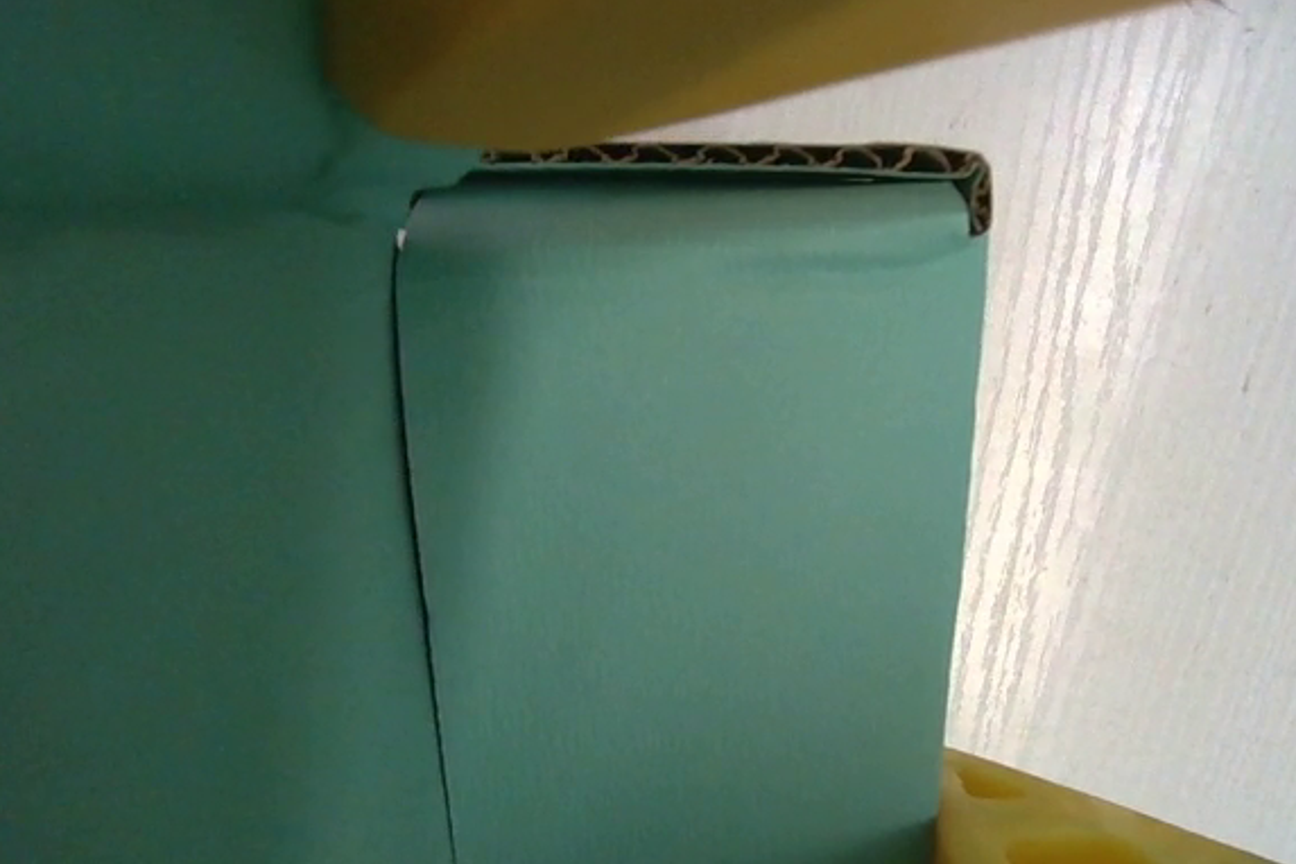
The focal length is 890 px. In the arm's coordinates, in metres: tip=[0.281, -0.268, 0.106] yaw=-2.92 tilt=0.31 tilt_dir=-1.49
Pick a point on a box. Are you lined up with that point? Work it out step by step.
Box: pixel (681, 575)
Where the gripper would land: (713, 790)
Offset right in the image ≈ -0.003 m
Offset up in the image ≈ 0.030 m
Image right, in the arm's axes = (cos(yaw), sin(yaw)) = (cos(-2.92), sin(-2.92)) = (-0.976, -0.220)
Image up, in the arm's axes = (-sin(yaw), cos(yaw)) = (0.220, -0.976)
Move = offset right * image right + offset up * image up = -0.003 * (-0.976, -0.220) + 0.030 * (0.220, -0.976) = (0.010, -0.029) m
Goal = tip + move = (0.281, -0.268) + (0.010, -0.029) = (0.291, -0.297) m
Length of the move = sqrt(0.010^2 + (-0.029)^2) = 0.031 m
Lined up (within 0.02 m)? 0.031 >= 0.02, so no
